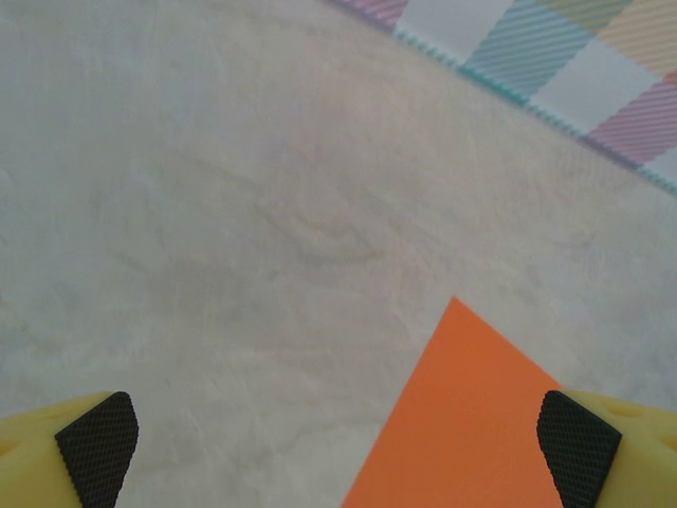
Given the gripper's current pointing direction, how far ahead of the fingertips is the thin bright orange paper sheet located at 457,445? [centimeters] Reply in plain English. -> The gripper's remaining advance to be level with the thin bright orange paper sheet located at 457,445 is 11.9 centimeters.
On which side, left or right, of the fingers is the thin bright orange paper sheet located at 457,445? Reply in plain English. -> Horizontally, the thin bright orange paper sheet located at 457,445 is offset from the gripper to the right.
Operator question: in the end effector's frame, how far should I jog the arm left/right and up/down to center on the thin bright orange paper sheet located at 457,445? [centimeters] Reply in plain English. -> The alignment correction needed for the thin bright orange paper sheet located at 457,445 in the end effector's frame is 8.1 centimeters right and 15.7 centimeters down.
